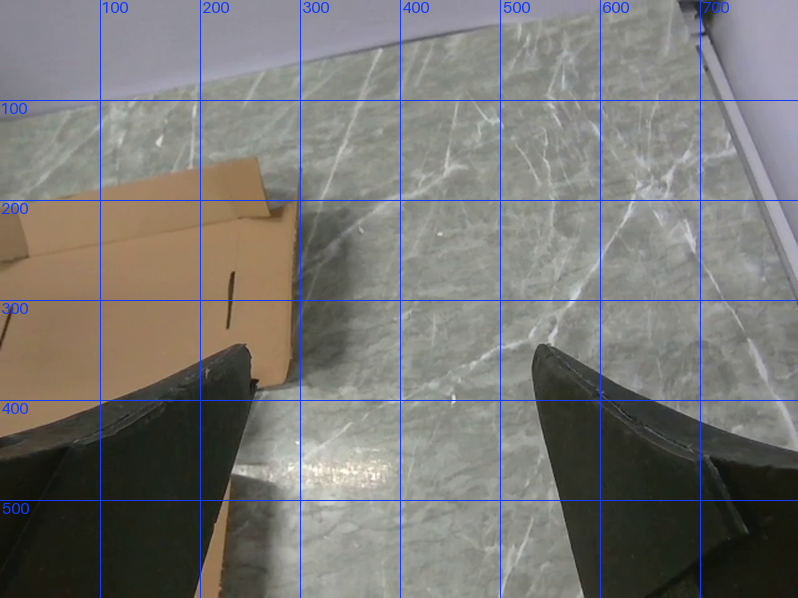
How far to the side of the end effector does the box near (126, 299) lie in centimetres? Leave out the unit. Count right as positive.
-28.1
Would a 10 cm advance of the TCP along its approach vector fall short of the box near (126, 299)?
yep
